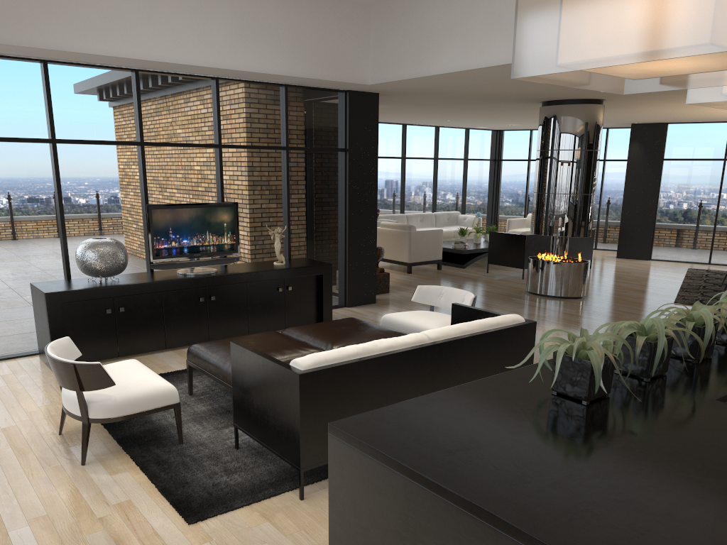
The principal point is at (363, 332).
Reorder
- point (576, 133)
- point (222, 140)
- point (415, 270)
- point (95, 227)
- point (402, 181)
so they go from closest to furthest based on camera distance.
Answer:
point (95, 227) → point (222, 140) → point (576, 133) → point (415, 270) → point (402, 181)

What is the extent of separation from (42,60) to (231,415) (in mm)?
3768

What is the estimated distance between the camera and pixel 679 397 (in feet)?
7.00

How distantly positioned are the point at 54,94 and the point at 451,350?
4538mm

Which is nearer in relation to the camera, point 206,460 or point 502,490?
point 502,490

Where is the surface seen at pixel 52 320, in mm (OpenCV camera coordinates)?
(-2727, -107, 5501)

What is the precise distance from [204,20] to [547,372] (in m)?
5.18

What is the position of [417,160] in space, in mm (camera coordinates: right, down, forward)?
(1208, -3824, 13943)

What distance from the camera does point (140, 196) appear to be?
21.4ft

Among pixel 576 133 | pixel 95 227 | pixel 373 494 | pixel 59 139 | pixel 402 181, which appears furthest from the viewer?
pixel 402 181

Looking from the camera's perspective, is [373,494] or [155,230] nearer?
[373,494]

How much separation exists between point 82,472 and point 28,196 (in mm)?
3292

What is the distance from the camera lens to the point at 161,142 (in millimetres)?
6533

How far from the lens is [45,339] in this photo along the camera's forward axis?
5.69m

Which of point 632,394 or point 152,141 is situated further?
point 152,141

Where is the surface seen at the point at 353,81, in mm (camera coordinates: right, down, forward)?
(-108, -2826, 7064)

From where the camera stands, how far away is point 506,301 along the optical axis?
8.90 m

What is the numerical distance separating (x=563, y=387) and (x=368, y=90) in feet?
21.2

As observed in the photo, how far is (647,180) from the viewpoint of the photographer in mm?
12748

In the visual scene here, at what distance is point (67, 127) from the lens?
19.6 feet

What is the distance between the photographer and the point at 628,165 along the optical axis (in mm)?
12865

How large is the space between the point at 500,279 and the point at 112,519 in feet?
27.7

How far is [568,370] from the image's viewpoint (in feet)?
6.87
